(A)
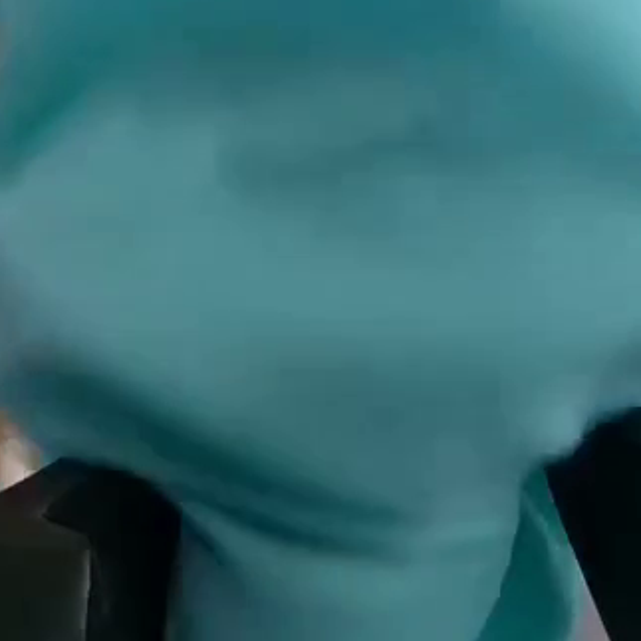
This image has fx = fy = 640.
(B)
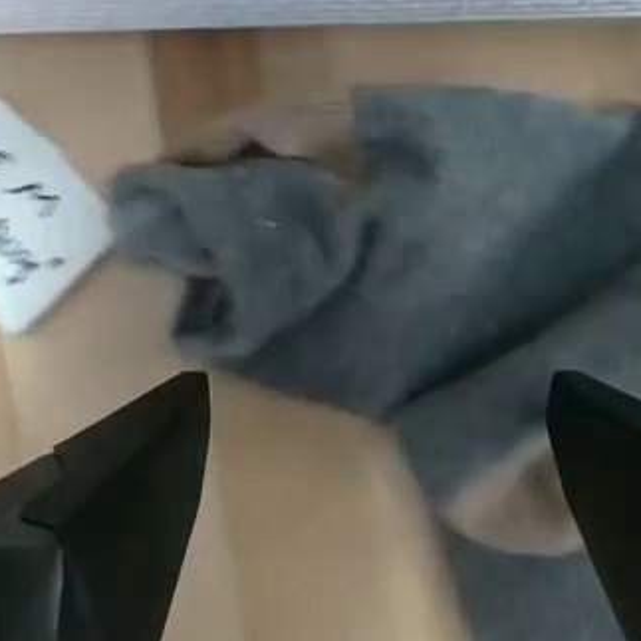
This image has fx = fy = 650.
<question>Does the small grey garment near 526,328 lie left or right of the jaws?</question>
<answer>right</answer>
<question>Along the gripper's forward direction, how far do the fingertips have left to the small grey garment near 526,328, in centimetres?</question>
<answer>2.9</answer>
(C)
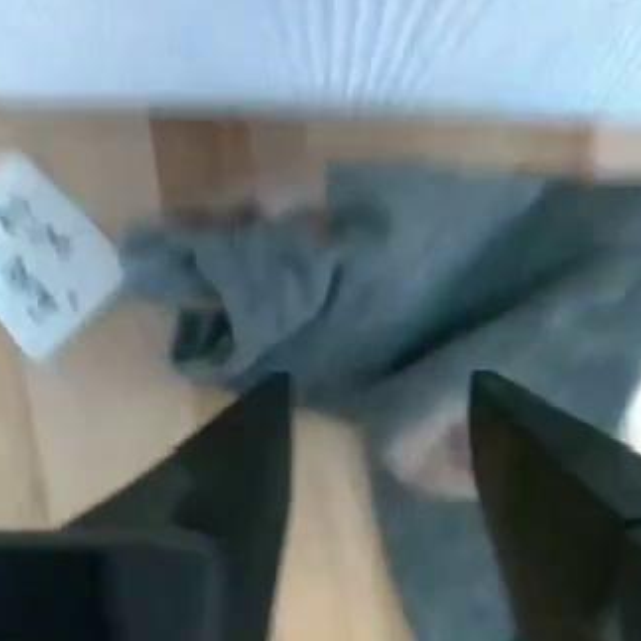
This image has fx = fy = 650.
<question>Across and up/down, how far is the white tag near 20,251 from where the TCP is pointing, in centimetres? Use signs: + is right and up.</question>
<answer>(-8.9, 0.6)</answer>
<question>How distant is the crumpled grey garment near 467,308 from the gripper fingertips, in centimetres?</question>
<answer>7.3</answer>
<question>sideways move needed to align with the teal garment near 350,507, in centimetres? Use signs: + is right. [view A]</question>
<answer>-0.6</answer>
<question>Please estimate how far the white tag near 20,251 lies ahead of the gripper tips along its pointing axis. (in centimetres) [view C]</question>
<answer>6.8</answer>
